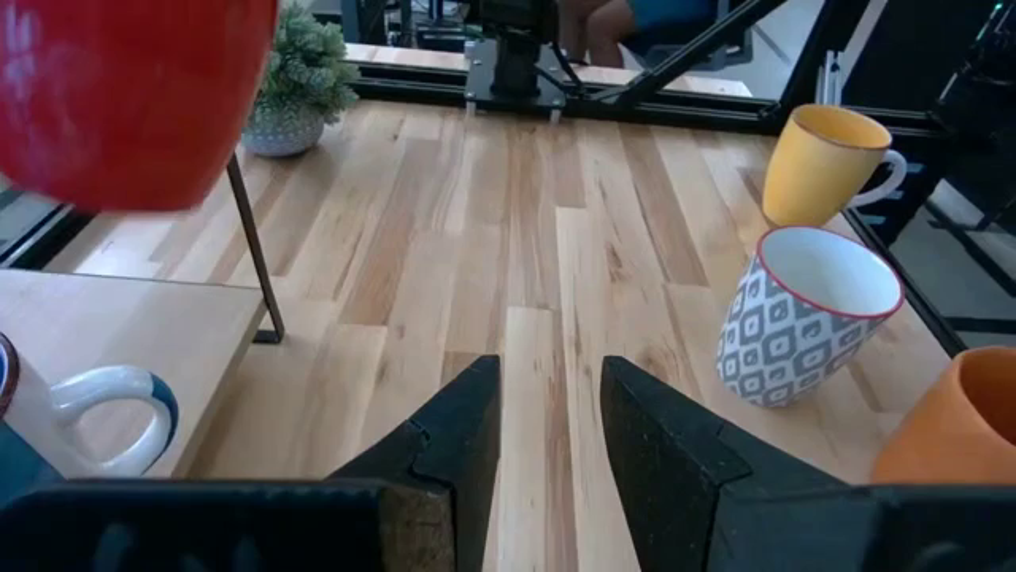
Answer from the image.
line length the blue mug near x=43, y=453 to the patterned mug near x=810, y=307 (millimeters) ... 346
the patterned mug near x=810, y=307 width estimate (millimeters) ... 80
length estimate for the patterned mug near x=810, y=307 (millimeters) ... 126
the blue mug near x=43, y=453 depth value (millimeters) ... 168
